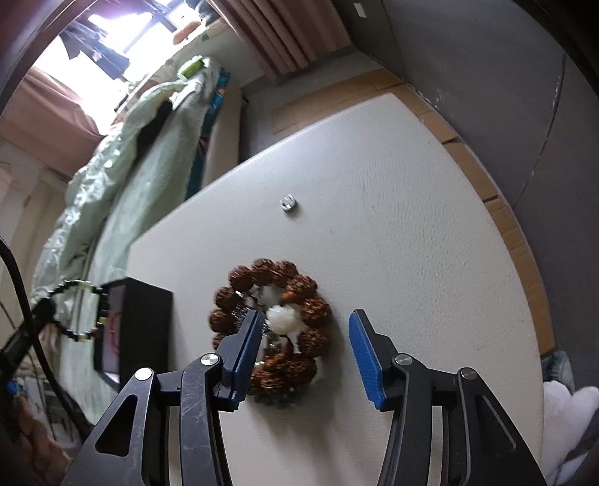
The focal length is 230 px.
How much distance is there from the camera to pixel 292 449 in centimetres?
11.3

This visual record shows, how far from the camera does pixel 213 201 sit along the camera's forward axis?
9.13 inches

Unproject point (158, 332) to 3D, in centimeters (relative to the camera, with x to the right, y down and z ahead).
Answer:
(-14.4, 7.5, 19.0)

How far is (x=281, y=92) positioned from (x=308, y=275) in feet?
4.61

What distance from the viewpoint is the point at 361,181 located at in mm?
156

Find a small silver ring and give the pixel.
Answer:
(287, 204)

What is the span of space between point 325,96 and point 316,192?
1068 mm

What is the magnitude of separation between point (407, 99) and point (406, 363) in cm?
101.0

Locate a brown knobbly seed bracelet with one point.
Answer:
[315,310]

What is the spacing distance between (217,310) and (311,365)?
7.7 cm

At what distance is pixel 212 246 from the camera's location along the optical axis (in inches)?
8.20

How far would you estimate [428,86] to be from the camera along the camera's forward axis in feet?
1.89

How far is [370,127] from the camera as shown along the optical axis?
0.17m

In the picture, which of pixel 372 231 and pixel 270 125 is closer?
pixel 372 231

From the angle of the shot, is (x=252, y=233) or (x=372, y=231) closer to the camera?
(x=372, y=231)

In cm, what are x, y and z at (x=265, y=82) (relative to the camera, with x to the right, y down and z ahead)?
(-24.9, -119.8, 122.3)

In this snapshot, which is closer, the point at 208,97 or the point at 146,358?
the point at 146,358

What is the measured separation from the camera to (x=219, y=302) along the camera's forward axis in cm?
15.4

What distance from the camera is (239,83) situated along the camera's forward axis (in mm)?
1195

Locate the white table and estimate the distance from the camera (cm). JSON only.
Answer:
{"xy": [412, 262], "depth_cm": 12.3}

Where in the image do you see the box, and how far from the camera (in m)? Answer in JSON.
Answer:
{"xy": [146, 329], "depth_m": 0.177}
